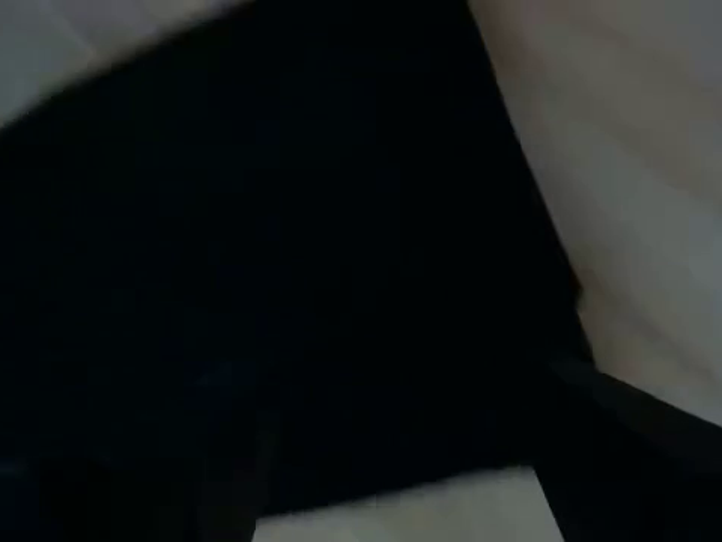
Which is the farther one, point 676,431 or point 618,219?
point 618,219

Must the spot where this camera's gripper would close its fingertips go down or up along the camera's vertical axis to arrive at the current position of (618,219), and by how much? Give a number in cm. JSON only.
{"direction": "up", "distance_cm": 3.6}

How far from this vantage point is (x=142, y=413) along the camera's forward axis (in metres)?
0.21

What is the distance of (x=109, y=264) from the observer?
212 mm

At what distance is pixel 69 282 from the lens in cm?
21.8

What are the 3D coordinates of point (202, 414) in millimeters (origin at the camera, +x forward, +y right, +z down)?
(71, -23, 21)

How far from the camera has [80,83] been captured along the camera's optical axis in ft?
0.72

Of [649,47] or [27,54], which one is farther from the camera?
[27,54]

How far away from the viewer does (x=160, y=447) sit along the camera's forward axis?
6.2 centimetres

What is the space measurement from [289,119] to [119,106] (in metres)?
0.08

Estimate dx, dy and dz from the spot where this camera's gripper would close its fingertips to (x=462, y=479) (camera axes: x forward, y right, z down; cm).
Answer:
(5.7, 2.5, 5.1)

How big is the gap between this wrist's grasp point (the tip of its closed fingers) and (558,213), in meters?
0.08

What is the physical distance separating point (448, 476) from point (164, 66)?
194mm

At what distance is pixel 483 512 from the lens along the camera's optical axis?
164mm

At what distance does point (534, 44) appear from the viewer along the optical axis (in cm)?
16.4

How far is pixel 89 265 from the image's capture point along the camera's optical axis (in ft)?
0.70

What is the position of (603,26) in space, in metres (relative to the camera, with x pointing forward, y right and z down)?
(0.158, 0.077, -0.078)

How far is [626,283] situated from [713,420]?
46 mm

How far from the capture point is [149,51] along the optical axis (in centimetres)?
20.8

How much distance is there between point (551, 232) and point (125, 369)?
6.97 inches

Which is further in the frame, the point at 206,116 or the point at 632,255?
the point at 206,116

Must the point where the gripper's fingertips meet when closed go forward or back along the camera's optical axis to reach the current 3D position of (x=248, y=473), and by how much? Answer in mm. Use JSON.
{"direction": "back", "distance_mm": 29}

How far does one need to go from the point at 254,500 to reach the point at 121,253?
15.8 centimetres

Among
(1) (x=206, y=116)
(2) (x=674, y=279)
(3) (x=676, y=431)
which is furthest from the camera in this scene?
(1) (x=206, y=116)

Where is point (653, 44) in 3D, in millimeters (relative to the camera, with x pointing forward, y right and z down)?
(153, 90, -70)

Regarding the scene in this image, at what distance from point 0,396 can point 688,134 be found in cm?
29.8

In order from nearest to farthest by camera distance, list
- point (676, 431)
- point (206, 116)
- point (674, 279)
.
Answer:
1. point (676, 431)
2. point (674, 279)
3. point (206, 116)
